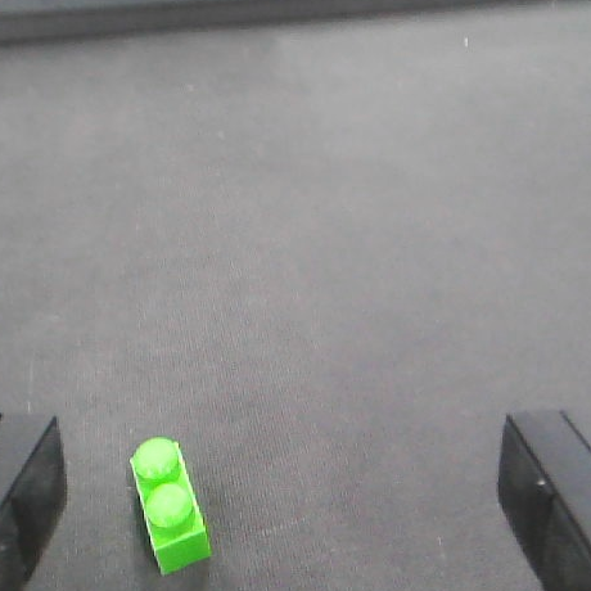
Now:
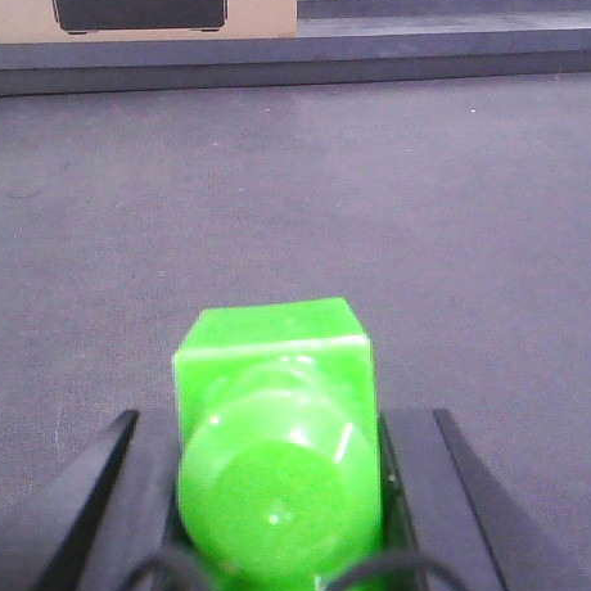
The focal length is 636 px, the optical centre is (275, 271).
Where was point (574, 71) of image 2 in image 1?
out of view
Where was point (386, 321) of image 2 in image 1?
[384, 266]
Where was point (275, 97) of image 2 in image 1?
[253, 36]
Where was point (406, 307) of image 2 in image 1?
[405, 250]
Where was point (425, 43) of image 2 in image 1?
out of view
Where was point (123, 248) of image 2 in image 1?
[95, 202]
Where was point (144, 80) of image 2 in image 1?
[110, 22]
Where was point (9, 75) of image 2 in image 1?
out of view
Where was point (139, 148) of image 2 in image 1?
[108, 96]
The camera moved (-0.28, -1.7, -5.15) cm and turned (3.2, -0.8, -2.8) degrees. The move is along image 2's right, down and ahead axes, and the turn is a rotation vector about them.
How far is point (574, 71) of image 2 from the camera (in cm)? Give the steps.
Same point in image 1: out of view, so can't triangulate
Estimated depth ≈ 108.5 cm
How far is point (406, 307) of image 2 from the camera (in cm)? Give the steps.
Same point in image 1: (405, 250)
Lens distortion: small
Corrected for the turn = (405, 250) rotated by (-3.2, 0.8, 2.8) degrees = (414, 292)
Disparity in y = 292 − 307 = -15 px
Pixels from centre = 292 − 271 = 21 px
Depth = (focal length × move down − pixels from centre × move ahead) / disparity = (636 × (-1.7) − 21 × (-5.15)) / (-15) = (-1081.2 − (-108.15)) / (-15) = -973.05 / (-15) = 64.9 cm
